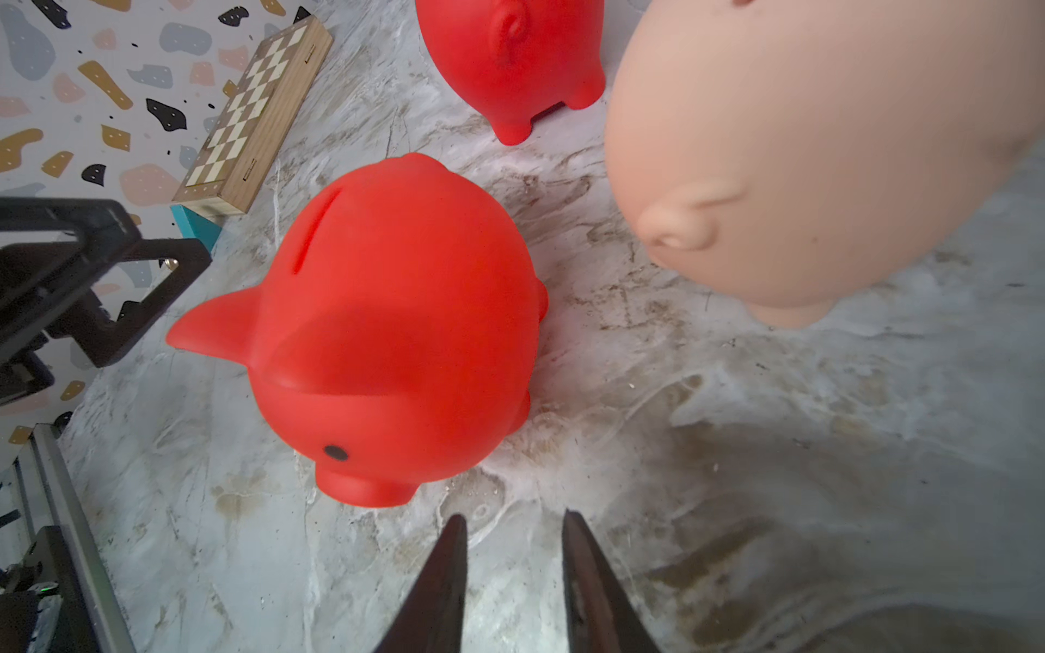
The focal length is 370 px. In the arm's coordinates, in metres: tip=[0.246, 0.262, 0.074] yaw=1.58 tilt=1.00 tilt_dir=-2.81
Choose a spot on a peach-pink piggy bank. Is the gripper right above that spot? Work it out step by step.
Peach-pink piggy bank: pixel (818, 130)
Spot straight below the gripper: (585, 529)
Error right in the image ≈ 0.079 m
Error up in the image ≈ 0.067 m
Image right, in the arm's axes = (cos(yaw), sin(yaw)) = (cos(1.58), sin(1.58)) = (-0.009, 1.000)
Image up, in the arm's axes = (-sin(yaw), cos(yaw)) = (-1.000, -0.009)
Move = error right × image right + error up × image up = 0.079 × (-0.009, 1.000) + 0.067 × (-1.000, -0.009) = (-0.068, 0.078) m
Goal = tip + move = (0.246, 0.262) + (-0.068, 0.078) = (0.178, 0.340) m
Length of the move = √((-0.068)² + 0.078²) = 0.103 m
Lined up (within 0.02 m)? 0.103 ≥ 0.02, so no
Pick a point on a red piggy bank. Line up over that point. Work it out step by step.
Red piggy bank: pixel (382, 334)
Spot straight below the gripper: (585, 529)
Error right in the image ≈ -0.027 m
Error up in the image ≈ 0.045 m
Image right, in the arm's axes = (cos(yaw), sin(yaw)) = (cos(1.58), sin(1.58)) = (-0.009, 1.000)
Image up, in the arm's axes = (-sin(yaw), cos(yaw)) = (-1.000, -0.009)
Move = error right × image right + error up × image up = -0.027 × (-0.009, 1.000) + 0.045 × (-1.000, -0.009) = (-0.045, -0.027) m
Goal = tip + move = (0.246, 0.262) + (-0.045, -0.027) = (0.201, 0.235) m
Length of the move = √((-0.045)² + (-0.027)²) = 0.052 m
Lined up to begin with (within 0.02 m)? 0.052 ≥ 0.02, so no
